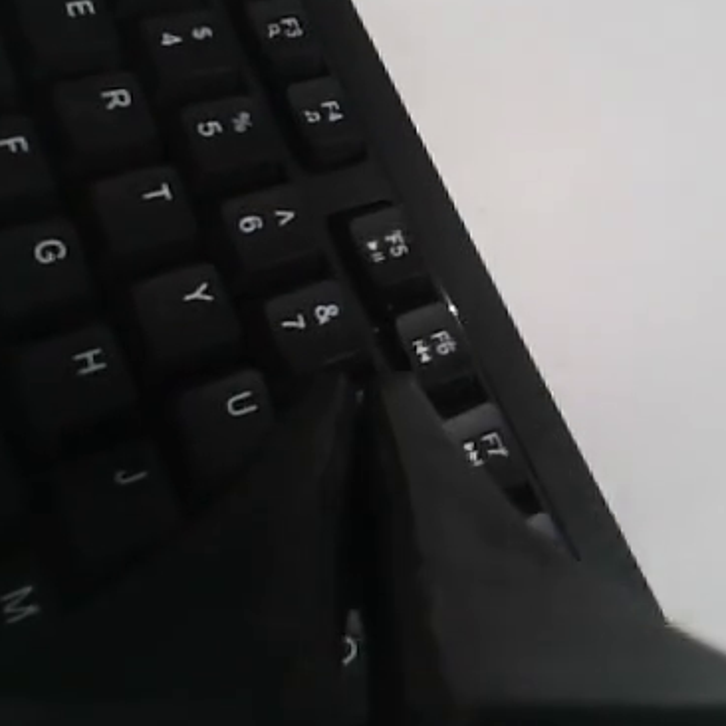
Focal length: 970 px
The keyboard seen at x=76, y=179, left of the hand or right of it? Left.
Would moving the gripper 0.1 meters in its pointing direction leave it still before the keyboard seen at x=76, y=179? No.
